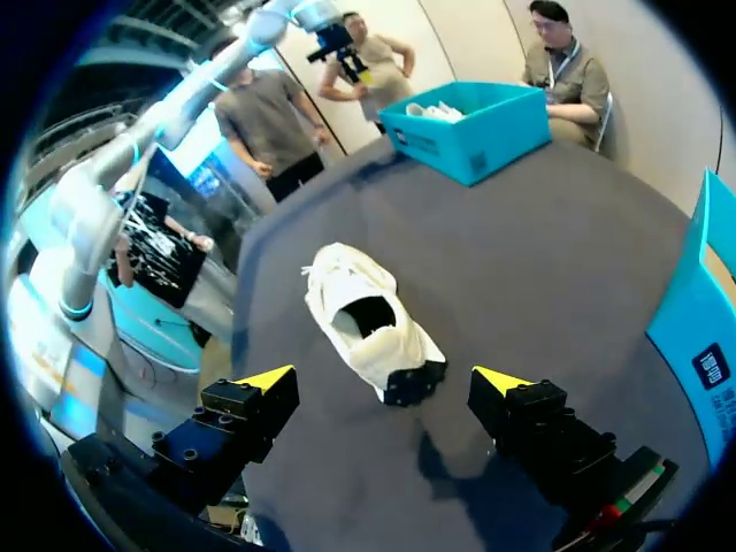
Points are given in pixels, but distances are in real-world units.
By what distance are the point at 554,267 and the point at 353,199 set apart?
1.629 ft

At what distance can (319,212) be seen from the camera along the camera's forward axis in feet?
2.137

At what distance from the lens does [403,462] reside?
0.223 m

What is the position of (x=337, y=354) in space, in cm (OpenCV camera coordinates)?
(-7.1, 11.0, 35.3)

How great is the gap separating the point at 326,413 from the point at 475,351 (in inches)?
8.68

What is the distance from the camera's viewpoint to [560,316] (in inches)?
9.37

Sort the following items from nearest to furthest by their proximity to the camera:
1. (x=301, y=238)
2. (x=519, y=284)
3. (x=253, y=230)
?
(x=519, y=284) → (x=301, y=238) → (x=253, y=230)

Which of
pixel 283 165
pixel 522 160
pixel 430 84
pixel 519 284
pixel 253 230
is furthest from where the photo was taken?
pixel 430 84

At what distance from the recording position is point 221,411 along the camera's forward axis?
0.064 m

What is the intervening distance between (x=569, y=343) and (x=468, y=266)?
183 millimetres

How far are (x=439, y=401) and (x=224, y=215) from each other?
2.373m

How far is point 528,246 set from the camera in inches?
12.27

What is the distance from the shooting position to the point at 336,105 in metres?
1.493

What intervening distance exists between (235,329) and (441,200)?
56.6cm

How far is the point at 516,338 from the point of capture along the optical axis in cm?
25.3

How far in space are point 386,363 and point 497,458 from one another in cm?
16.4

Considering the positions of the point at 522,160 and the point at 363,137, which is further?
the point at 363,137

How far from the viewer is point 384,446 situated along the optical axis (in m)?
0.243

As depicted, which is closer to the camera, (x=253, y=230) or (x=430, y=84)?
(x=253, y=230)

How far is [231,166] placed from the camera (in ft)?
5.225

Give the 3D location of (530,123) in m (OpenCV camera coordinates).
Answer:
(0.323, -0.351, 0.375)

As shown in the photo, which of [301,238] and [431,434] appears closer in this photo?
[431,434]

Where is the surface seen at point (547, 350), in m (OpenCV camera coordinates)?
(0.189, 0.078, 0.226)
